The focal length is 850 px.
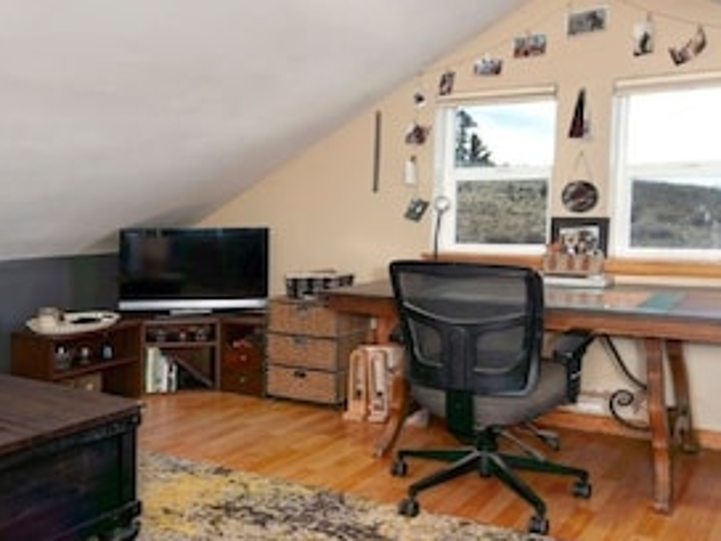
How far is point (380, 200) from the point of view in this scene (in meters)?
4.81

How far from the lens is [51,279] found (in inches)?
190

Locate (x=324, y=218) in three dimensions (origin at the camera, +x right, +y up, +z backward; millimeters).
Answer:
(-216, 284, -5014)

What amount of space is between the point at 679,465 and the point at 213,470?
2.01 metres

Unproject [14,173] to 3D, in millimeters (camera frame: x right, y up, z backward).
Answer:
(-1457, 396, -3594)

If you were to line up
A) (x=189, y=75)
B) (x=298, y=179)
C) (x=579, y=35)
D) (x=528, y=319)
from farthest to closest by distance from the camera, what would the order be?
(x=298, y=179), (x=579, y=35), (x=189, y=75), (x=528, y=319)

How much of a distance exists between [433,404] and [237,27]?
1.56m

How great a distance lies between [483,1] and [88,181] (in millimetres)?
1999

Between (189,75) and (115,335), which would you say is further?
(115,335)

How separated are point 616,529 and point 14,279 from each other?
3354 millimetres

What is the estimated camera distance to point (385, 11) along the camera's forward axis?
3725 millimetres

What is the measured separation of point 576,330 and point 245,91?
1772 mm

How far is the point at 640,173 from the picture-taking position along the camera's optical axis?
4.20m

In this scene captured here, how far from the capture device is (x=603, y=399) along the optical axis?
13.7ft

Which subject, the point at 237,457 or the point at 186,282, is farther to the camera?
the point at 186,282

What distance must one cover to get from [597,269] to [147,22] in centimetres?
231

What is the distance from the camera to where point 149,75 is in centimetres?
331

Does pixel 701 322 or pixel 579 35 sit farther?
pixel 579 35

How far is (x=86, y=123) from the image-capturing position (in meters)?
3.45

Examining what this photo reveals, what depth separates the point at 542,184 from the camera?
4473mm

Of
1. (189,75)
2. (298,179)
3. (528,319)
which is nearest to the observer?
(528,319)

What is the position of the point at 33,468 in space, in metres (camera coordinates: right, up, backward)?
(-0.93, -0.56, -2.31)

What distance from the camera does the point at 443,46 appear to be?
4.44m
